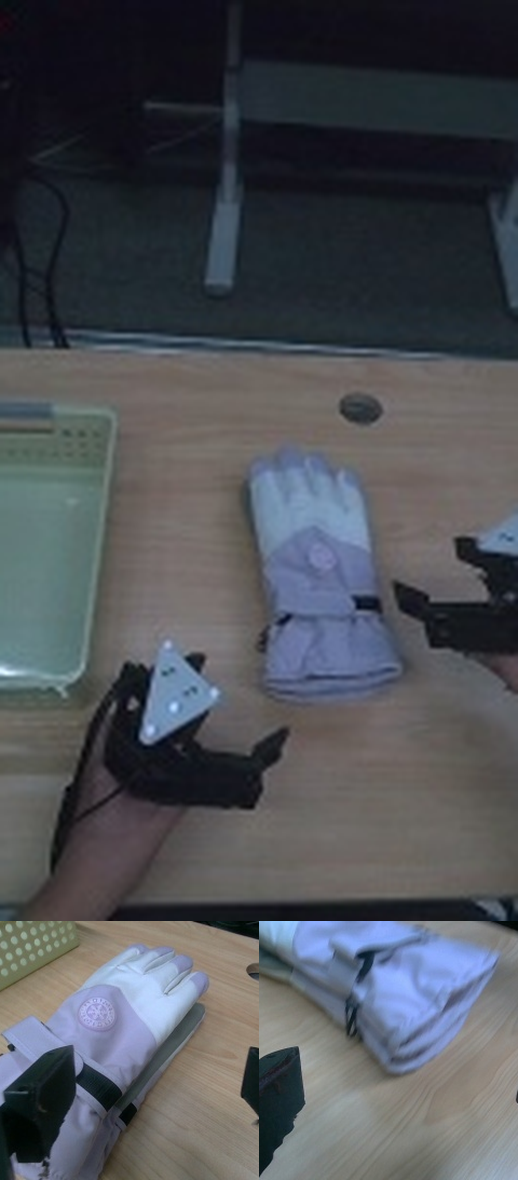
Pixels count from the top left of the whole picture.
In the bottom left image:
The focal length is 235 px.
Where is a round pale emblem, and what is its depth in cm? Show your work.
Position in the image: (97, 1014)
Opposite edges: (79, 1014), (114, 1014)
Apparent size = 114 - 79 = 35 px
Actual size ≈ 2.7 cm
Distance = focal length · actual size / apparent size = 235 · 2.7 / 35 = 18.1 cm
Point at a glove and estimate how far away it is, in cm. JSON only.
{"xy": [123, 1029], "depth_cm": 18.2}
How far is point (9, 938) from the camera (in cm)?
28.9
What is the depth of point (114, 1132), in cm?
18.0
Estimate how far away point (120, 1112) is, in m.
0.185
